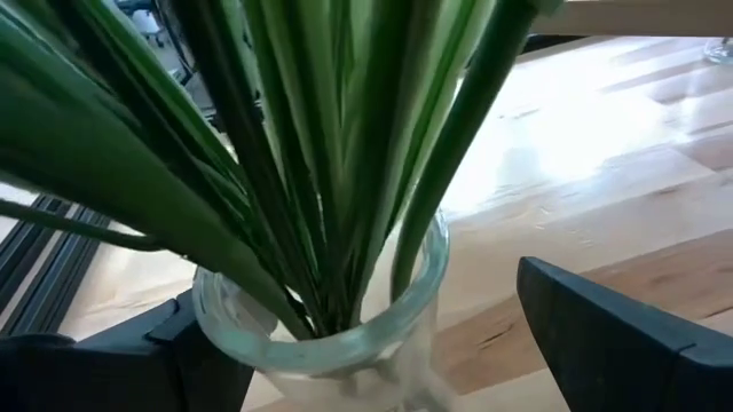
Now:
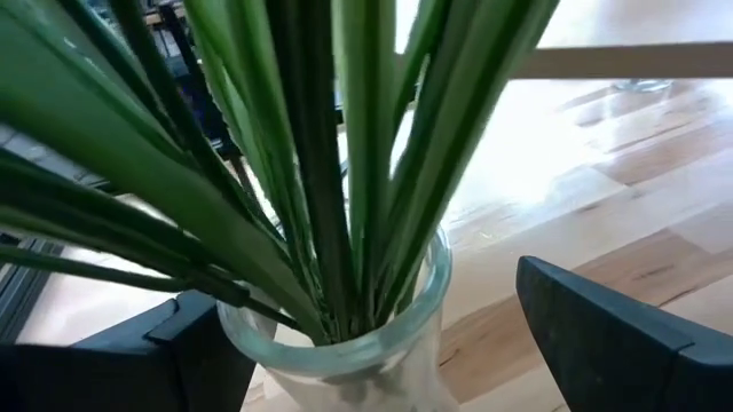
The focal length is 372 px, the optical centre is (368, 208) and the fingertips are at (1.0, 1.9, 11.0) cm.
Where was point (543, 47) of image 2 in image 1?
out of view
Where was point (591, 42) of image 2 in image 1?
out of view
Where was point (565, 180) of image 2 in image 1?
[638, 159]
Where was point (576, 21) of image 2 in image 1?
out of view
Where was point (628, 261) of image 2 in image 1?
[712, 251]
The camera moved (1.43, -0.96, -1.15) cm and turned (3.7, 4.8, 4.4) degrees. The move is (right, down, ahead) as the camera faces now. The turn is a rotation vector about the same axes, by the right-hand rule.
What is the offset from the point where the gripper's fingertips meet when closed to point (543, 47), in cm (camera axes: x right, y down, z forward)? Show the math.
Match in image 1: out of view, so can't triangulate
Depth by eye ≈ 13.2 cm
Right of the camera = (x - centre x) * depth / focal length = (543 - 368) * 13.2 / 372 = 6.2 cm
Down from the camera = (y - centre y) * depth / focal length = (47 - 208) * 13.2 / 372 = -5.7 cm
From the fingertips = (right, down, depth) - fingertips = (6.2, -5.7, 13.2) - (1.0, 1.9, 11.0) = (5.2, -7.6, 2.2) cm
Would closing now pinch that exact spot? no
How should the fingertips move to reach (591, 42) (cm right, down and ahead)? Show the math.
Match in image 1: out of view, so can't triangulate
Depth by eye ≈ 12.8 cm
Right of the camera ≈ 7.8 cm
Down from the camera ≈ -5.8 cm
From the fingertips = (right, down, depth) - fingertips = (7.8, -5.8, 12.8) - (1.0, 1.9, 11.0) = (6.8, -7.7, 1.8) cm
Would closing now pinch that exact spot? no
